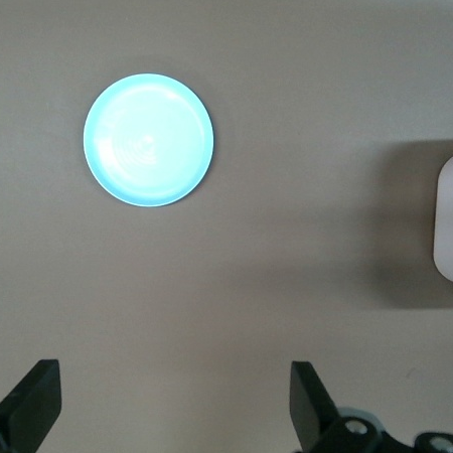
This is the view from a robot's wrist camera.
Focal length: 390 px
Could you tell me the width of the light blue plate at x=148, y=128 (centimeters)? 18.4
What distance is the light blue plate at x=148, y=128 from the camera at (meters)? 0.564
